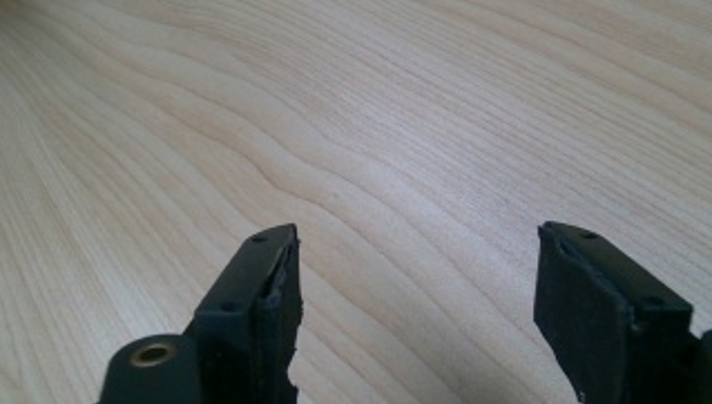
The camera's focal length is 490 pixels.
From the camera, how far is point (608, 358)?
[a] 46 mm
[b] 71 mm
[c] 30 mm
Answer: [b]
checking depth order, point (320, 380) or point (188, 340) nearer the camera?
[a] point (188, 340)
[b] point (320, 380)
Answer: [a]
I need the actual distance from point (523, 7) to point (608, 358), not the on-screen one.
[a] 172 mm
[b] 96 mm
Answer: [a]
